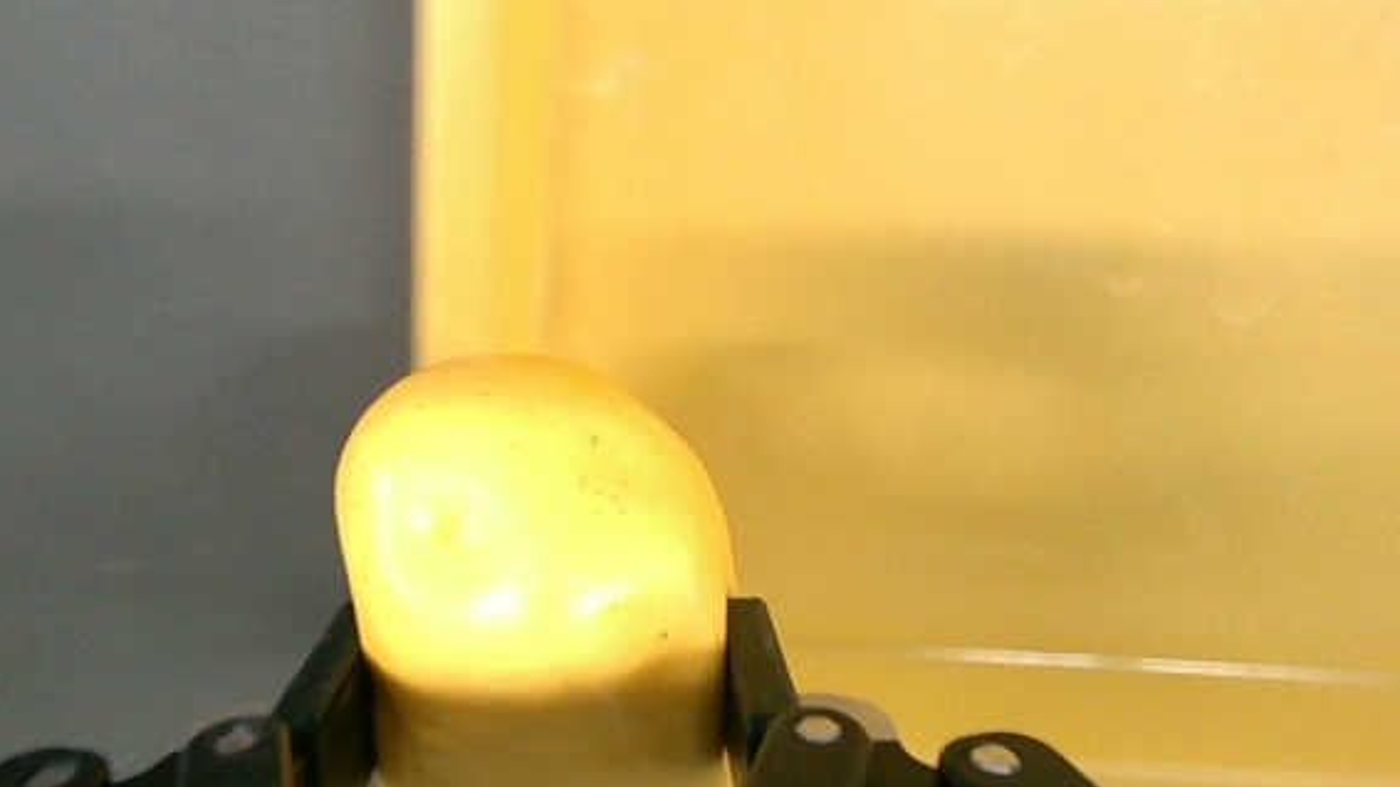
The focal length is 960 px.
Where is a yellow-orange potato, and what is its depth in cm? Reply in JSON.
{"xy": [530, 590], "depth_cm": 13.5}
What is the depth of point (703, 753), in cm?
14.4
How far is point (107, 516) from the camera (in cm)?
25.4
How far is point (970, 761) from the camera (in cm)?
10.8
